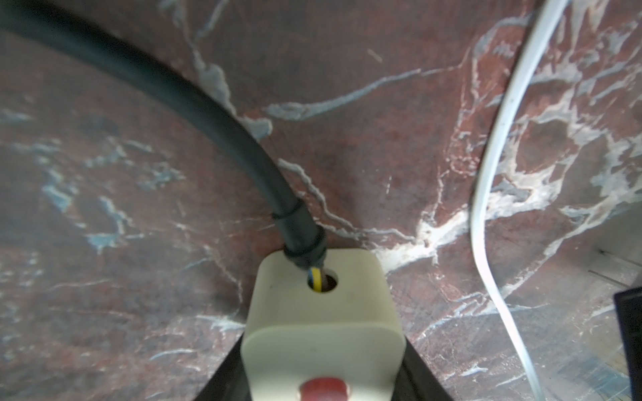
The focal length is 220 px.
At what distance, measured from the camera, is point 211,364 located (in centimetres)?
10.3

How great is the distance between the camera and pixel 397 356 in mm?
65

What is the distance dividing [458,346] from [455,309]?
39mm

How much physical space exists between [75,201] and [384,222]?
0.098 meters

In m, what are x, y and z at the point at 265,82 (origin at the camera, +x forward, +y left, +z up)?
(0.061, 0.015, 0.030)

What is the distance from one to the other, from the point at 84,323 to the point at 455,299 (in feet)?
0.538

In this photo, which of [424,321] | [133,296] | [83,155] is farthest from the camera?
[424,321]

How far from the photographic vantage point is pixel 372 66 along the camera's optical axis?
0.065 meters

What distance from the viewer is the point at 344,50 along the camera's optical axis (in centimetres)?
6.1

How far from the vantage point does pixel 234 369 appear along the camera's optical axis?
0.249ft

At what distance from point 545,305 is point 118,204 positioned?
0.767 feet

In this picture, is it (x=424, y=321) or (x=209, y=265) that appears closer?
(x=209, y=265)

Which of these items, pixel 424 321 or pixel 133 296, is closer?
pixel 133 296

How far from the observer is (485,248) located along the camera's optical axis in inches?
4.33

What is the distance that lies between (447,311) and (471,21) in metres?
0.127

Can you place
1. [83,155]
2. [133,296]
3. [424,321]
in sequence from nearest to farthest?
[83,155] → [133,296] → [424,321]

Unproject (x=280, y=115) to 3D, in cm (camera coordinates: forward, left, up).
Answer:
(6.5, 1.2, 2.3)

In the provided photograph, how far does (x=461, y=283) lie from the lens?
118 millimetres

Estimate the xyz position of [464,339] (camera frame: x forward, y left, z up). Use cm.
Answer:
(14.4, -9.2, -8.4)

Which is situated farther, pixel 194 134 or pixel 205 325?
pixel 205 325

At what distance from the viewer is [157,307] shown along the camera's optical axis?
0.275 ft

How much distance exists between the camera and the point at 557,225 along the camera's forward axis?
0.377ft

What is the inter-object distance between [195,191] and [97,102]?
29 millimetres
